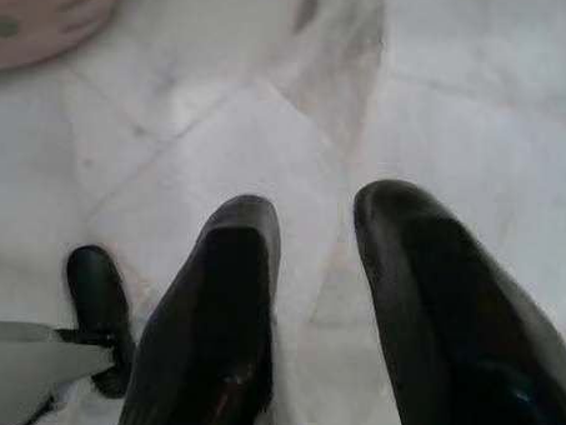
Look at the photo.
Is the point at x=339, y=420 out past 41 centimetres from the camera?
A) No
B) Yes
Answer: B)
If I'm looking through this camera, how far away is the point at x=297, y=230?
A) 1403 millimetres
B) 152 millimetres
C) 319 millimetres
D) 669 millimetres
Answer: D)
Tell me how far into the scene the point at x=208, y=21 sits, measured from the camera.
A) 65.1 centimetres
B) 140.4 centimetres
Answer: A)
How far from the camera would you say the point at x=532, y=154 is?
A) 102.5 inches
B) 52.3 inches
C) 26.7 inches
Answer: C)
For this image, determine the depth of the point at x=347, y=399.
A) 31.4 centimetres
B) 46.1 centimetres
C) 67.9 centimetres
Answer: C)
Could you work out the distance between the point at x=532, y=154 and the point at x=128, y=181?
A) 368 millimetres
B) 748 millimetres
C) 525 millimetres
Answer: C)
